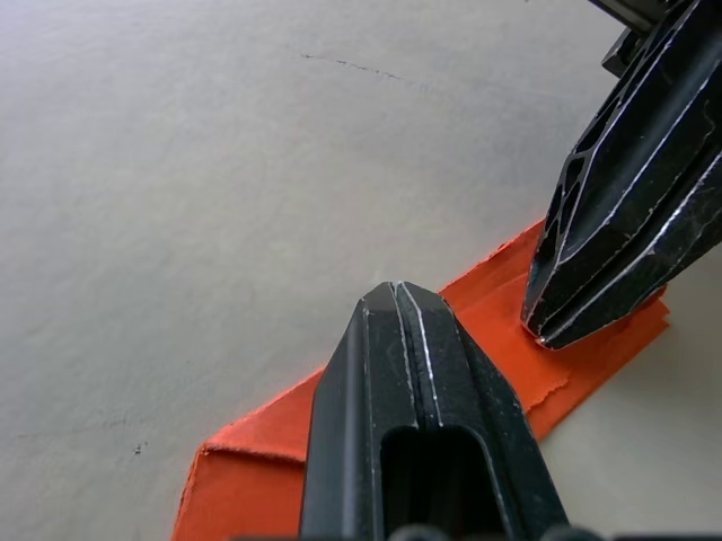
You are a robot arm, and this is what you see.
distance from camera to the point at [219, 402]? about 3.7 inches
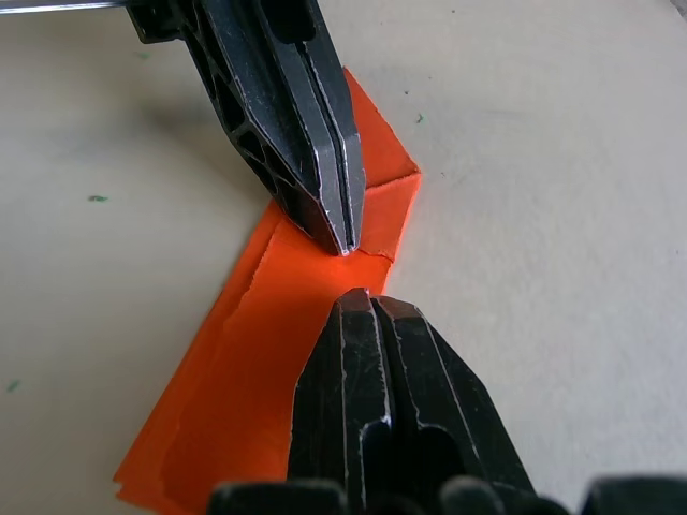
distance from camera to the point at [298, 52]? about 4.1 inches
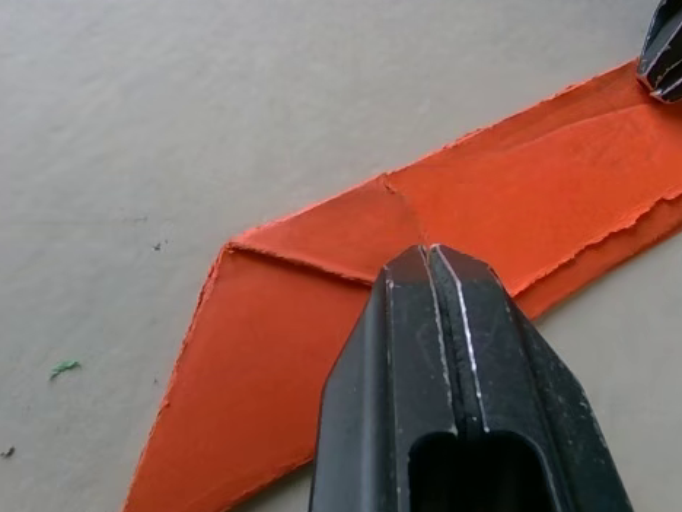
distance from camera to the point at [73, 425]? about 3.8 inches
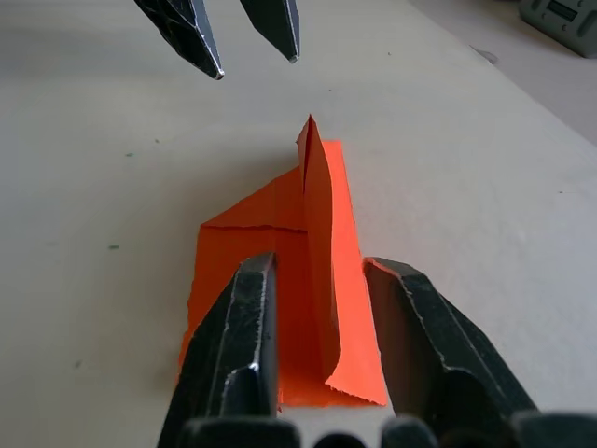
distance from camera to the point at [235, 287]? about 3.0 inches
